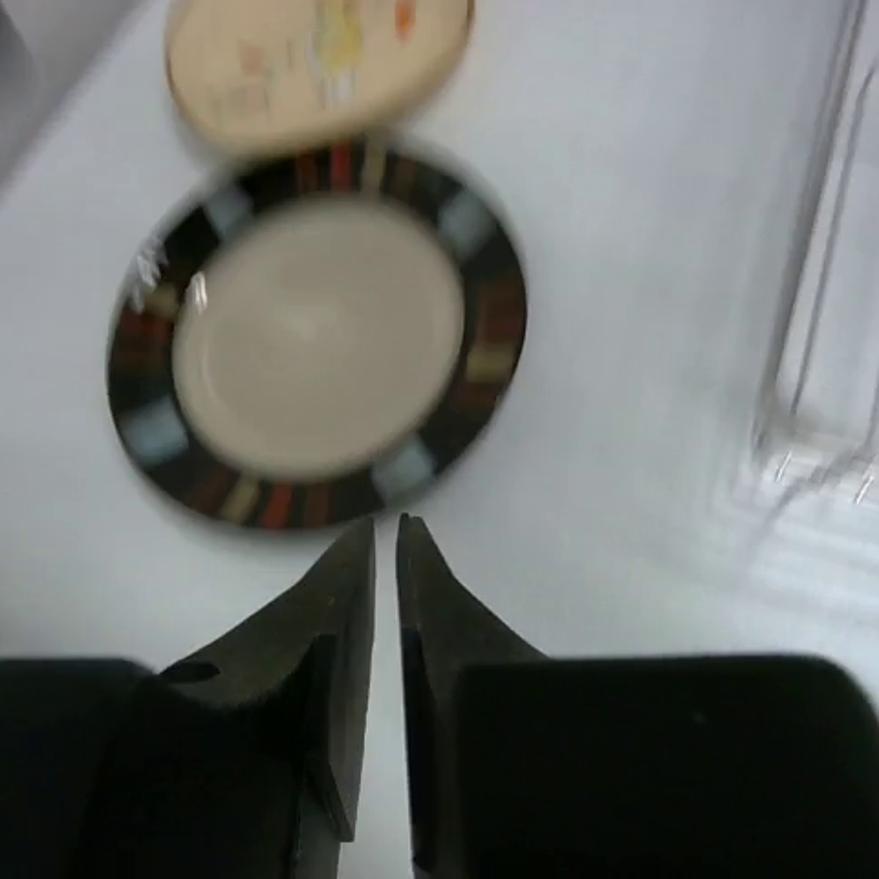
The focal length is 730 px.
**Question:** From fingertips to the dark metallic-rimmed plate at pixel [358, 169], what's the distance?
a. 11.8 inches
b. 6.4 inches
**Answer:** a

